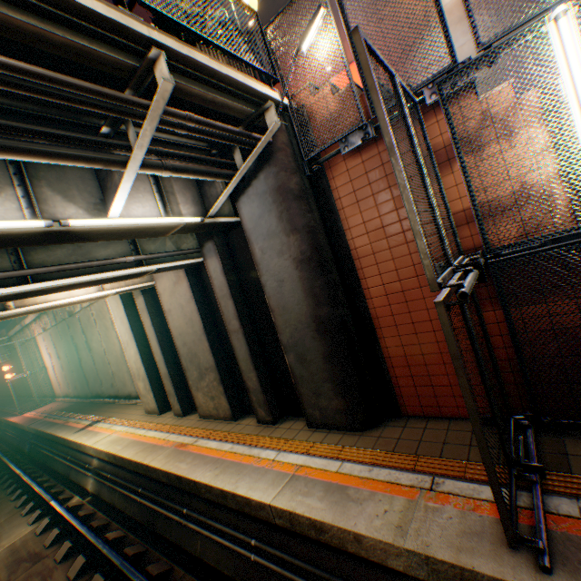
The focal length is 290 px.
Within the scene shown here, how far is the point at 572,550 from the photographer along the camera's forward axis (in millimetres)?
2572

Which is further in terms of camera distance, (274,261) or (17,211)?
(274,261)

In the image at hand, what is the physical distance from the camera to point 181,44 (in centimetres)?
344

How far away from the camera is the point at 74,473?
33.4 feet

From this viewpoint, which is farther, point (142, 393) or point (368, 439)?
point (142, 393)

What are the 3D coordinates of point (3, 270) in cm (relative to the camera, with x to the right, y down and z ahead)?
(-438, -31, 443)

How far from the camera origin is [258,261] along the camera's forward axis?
5.89m

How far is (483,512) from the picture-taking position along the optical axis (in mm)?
3158

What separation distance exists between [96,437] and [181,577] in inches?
269

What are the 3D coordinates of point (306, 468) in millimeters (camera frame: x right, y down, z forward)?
(263, 2948, 4801)

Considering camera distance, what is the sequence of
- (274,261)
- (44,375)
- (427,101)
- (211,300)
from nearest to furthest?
(427,101) → (274,261) → (211,300) → (44,375)

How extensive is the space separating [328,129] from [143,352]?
9.14 metres

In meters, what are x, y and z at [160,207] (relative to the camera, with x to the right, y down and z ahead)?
(-2.28, -1.46, 5.09)

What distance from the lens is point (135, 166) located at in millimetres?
3721

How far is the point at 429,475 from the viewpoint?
3.86 m

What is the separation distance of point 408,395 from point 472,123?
14.3 feet

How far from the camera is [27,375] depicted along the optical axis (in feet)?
66.7

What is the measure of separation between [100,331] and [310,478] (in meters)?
13.3

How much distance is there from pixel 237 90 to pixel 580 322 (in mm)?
5650

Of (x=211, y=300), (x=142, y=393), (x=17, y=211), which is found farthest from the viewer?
(x=142, y=393)

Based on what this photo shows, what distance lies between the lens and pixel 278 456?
5391 mm

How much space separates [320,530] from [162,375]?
23.6 ft

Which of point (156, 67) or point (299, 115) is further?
point (299, 115)
